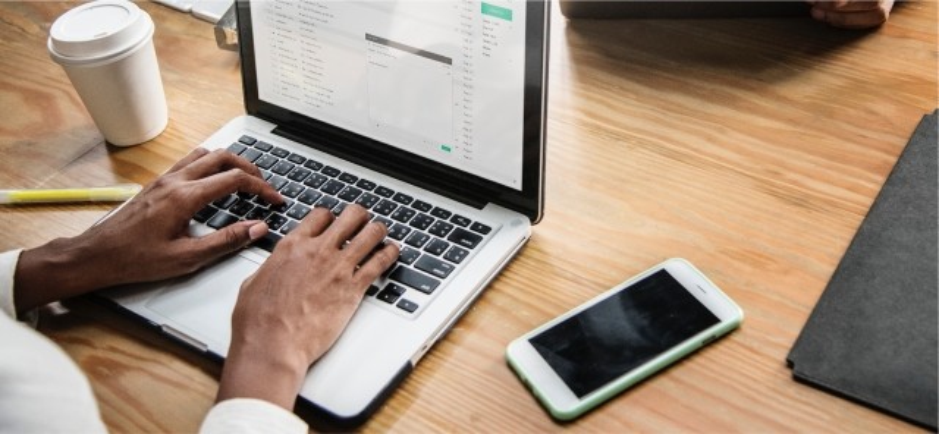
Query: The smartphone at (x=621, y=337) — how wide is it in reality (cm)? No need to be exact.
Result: Approximately 6 cm.
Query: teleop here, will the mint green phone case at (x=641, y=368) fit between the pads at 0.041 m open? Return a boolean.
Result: False
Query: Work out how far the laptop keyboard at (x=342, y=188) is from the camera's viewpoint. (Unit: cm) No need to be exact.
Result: Approximately 109 cm.
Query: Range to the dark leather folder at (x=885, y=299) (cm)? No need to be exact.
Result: Approximately 99 cm.
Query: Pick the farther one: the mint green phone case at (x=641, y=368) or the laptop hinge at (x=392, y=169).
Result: The laptop hinge.
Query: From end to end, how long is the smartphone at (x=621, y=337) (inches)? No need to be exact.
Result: Approximately 6 in.
